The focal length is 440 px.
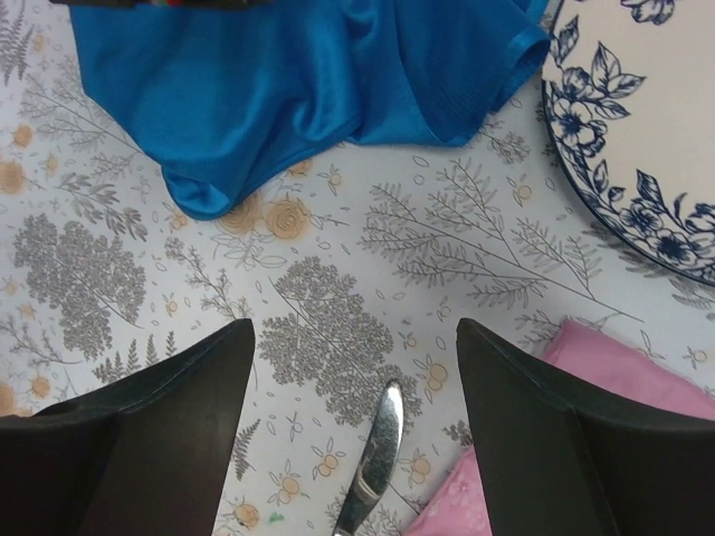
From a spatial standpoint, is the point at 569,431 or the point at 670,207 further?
the point at 670,207

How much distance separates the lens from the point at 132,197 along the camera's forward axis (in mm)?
344

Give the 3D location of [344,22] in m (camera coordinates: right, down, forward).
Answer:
(-0.008, -0.147, 0.256)

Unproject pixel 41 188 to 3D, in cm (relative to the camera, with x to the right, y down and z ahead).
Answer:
(-27.4, -7.4, 37.7)

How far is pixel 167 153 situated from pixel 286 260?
9.9 cm

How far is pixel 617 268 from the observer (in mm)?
236

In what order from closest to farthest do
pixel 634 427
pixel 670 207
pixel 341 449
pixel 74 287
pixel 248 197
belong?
pixel 634 427, pixel 670 207, pixel 341 449, pixel 248 197, pixel 74 287

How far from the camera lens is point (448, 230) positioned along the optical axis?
0.868 feet

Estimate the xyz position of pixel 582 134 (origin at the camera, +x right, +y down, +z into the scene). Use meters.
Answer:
(0.117, -0.072, 0.227)

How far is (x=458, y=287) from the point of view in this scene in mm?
263

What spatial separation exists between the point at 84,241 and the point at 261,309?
0.18 metres

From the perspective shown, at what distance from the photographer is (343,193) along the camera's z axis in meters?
0.29

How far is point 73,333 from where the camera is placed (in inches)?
14.38

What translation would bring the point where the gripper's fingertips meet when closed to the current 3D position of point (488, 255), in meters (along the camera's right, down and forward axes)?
(0.078, -0.030, 0.108)

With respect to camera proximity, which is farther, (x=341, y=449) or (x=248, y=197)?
(x=248, y=197)

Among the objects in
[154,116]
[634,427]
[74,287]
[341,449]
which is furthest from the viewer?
[74,287]

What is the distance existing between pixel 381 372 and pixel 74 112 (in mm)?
332

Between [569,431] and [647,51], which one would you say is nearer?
[569,431]

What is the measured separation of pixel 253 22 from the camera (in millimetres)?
236

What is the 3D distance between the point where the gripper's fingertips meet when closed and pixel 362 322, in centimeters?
13.4

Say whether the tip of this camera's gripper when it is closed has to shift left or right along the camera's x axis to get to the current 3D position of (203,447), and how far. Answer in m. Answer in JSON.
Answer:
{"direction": "left", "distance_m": 0.035}

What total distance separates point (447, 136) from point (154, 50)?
0.17 metres

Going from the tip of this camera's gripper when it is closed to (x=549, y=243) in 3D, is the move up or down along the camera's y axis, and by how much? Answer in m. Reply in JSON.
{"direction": "up", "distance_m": 0.035}

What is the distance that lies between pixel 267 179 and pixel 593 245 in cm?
20.8

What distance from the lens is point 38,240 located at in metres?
0.38

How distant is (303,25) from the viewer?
0.24m

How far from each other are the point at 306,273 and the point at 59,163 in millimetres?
250
